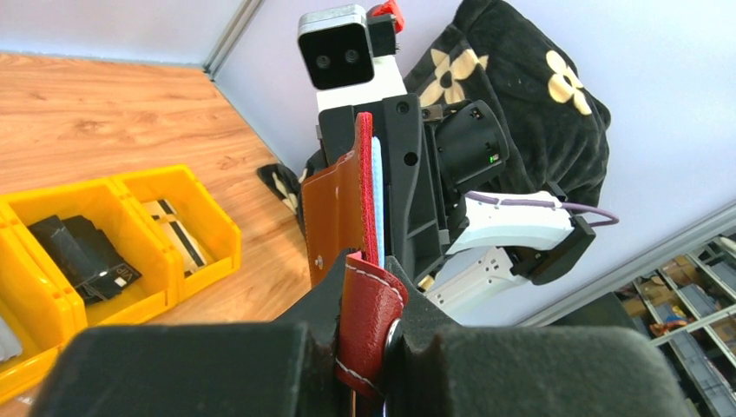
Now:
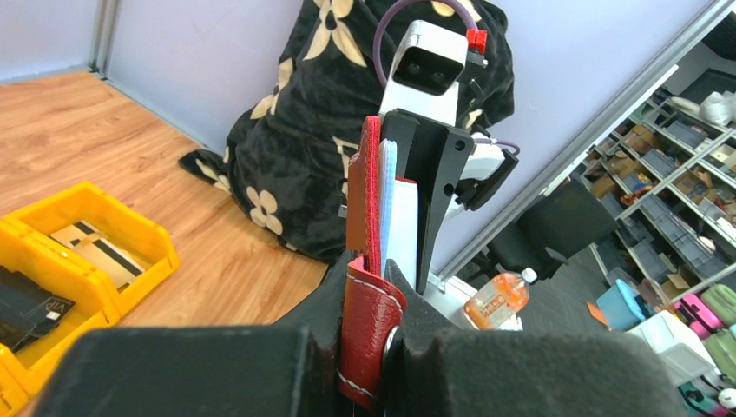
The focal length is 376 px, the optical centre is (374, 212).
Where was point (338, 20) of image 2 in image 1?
[455, 81]
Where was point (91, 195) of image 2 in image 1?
[184, 178]
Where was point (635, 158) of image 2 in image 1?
[672, 288]
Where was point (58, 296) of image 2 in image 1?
[129, 265]
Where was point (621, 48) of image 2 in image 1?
[719, 174]
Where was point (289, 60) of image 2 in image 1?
hidden
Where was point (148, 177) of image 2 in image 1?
[228, 177]
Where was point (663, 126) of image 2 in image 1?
[707, 263]
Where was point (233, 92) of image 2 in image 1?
hidden
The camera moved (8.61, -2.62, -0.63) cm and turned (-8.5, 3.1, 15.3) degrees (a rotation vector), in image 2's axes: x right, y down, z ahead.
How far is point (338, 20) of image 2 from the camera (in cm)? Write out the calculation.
In image 1: (455, 81)
Lens distortion: small
With the camera's turn undone = (455, 81) rotated by (8.5, -3.1, -15.3) degrees = (392, 1)
Disparity in x = 392 - 338 = 54 px
Pixels from centre = 392 - 374 = 18 px
Depth = (focal length * move right - pixels from centre * move ahead) / disparity = (376 * 8.61 - 18 * (-0.63)) / 54 = (3237.36 - (-11.34)) / 54 = 3248.7 / 54 = 60.2 cm
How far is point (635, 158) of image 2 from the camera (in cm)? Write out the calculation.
In image 1: (672, 288)
Lens distortion: small
With the camera's turn undone = (672, 288) rotated by (8.5, -3.1, -15.3) degrees = (641, 155)
Disparity in x = 641 - 635 = 6 px, too small to triangulate
Depth ~ 529.5 cm
